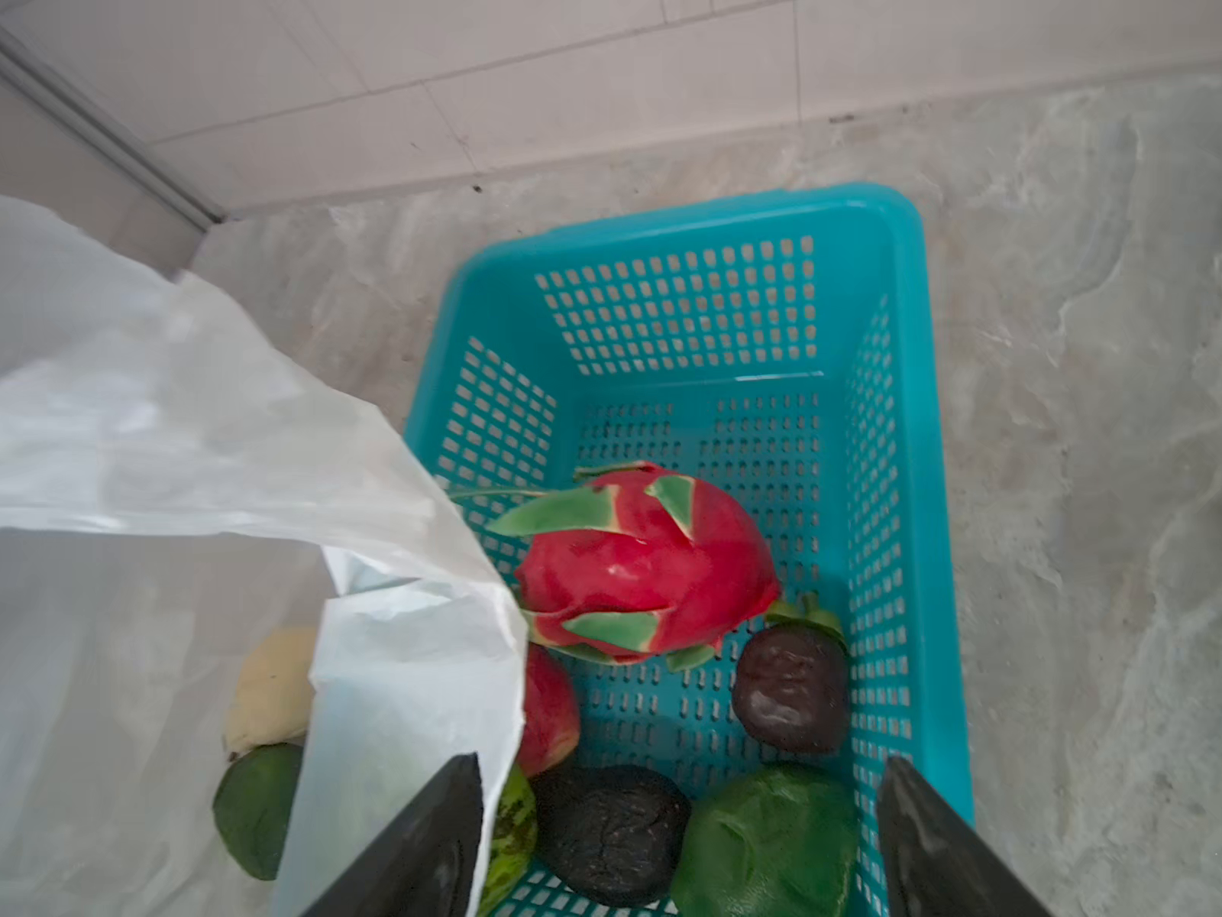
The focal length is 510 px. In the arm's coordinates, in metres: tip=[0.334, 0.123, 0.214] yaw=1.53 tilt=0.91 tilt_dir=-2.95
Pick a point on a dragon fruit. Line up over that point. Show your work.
Dragon fruit: pixel (648, 564)
Spot straight below the gripper: (773, 747)
Error right in the image ≈ -0.045 m
Error up in the image ≈ 0.070 m
Image right, in the arm's axes = (cos(yaw), sin(yaw)) = (cos(1.53), sin(1.53)) = (0.041, 0.999)
Image up, in the arm's axes = (-sin(yaw), cos(yaw)) = (-0.999, 0.041)
Move = error right × image right + error up × image up = -0.045 × (0.041, 0.999) + 0.070 × (-0.999, 0.041) = (-0.072, -0.042) m
New position = tip + move = (0.334, 0.123) + (-0.072, -0.042) = (0.262, 0.081) m
Length of the move = √((-0.072)² + (-0.042)²) = 0.083 m
Lined up before the move (within 0.02 m)? 0.083 ≥ 0.02, so no
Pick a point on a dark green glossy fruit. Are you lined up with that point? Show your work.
Dark green glossy fruit: pixel (767, 834)
Spot straight below the gripper: (773, 747)
Error right in the image ≈ -0.003 m
Error up in the image ≈ -0.029 m
Image right, in the arm's axes = (cos(yaw), sin(yaw)) = (cos(1.53), sin(1.53)) = (0.041, 0.999)
Image up, in the arm's axes = (-sin(yaw), cos(yaw)) = (-0.999, 0.041)
Move = error right × image right + error up × image up = -0.003 × (0.041, 0.999) + (-0.029) × (-0.999, 0.041) = (0.029, -0.004) m
New position = tip + move = (0.334, 0.123) + (0.029, -0.004) = (0.363, 0.119) m
Length of the move = √(0.029² + (-0.004)²) = 0.029 m
Lined up (within 0.02 m)? 0.029 ≥ 0.02, so no
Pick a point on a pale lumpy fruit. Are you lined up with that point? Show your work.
Pale lumpy fruit: pixel (273, 690)
Spot straight below the gripper: (773, 747)
Error right in the image ≈ -0.302 m
Error up in the image ≈ 0.029 m
Image right, in the arm's axes = (cos(yaw), sin(yaw)) = (cos(1.53), sin(1.53)) = (0.041, 0.999)
Image up, in the arm's axes = (-sin(yaw), cos(yaw)) = (-0.999, 0.041)
Move = error right × image right + error up × image up = -0.302 × (0.041, 0.999) + 0.029 × (-0.999, 0.041) = (-0.041, -0.301) m
New position = tip + move = (0.334, 0.123) + (-0.041, -0.301) = (0.293, -0.178) m
Length of the move = √((-0.041)² + (-0.301)²) = 0.304 m
Lined up (within 0.02 m)? 0.304 ≥ 0.02, so no
